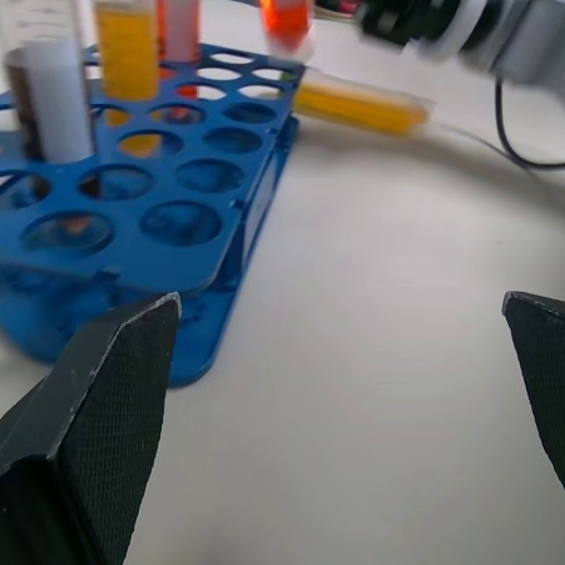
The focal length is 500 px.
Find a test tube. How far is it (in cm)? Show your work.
Pixel: (285, 0)
Endpoints: (262, 12), (310, 10)
Size in pixels = √((310 − 262)² + (12 − 10)²) = 48 px
True size ≈ 2.9 cm
Distance = focal length × true size / size in pixels = 500 × 2.9 / 48 = 30.2 cm
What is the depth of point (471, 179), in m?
0.34
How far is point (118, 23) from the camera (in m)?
0.23
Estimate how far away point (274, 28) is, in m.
0.29
